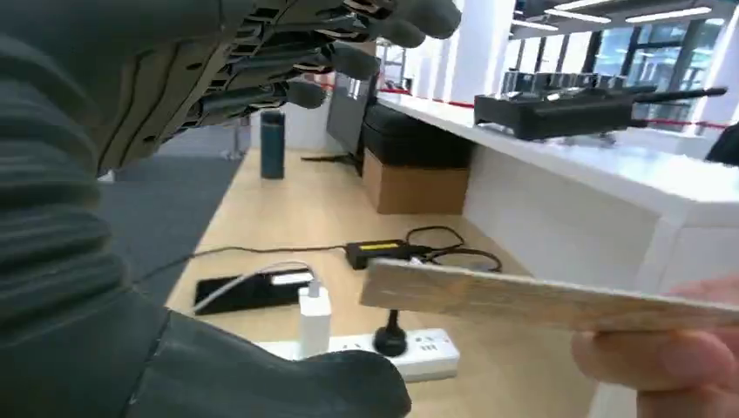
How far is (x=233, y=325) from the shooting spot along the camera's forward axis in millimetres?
491

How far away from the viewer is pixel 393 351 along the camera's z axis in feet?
1.373

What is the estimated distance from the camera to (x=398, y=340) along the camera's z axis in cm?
42.2

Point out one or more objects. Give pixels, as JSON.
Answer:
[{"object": "thin tan card", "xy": [539, 301]}, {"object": "power strip", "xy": [410, 353]}]
